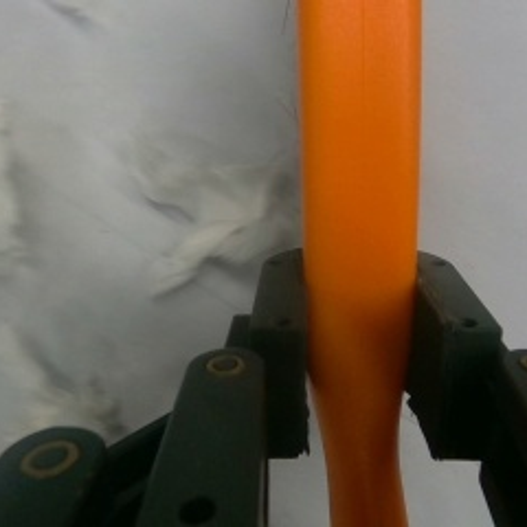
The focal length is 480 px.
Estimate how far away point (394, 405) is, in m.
0.10
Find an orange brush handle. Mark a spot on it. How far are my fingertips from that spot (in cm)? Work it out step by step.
Where the fingertips would meet: at (348, 290), depth ≈ 11.2 cm
Orange brush handle: at (359, 34), depth ≈ 8.0 cm
Forward = object depth - fingertip depth = 8.0 - 11.2 = -3.2 cm
Right of the fingertips ≈ -0.1 cm
Down from the fingertips ≈ -4.5 cm
Distance = √(forward² + right² + down²) = √((-3.2)² + (-0.1)² + (-4.5)²) = 5.5 cm
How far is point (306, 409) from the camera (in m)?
0.08
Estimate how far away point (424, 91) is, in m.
0.17
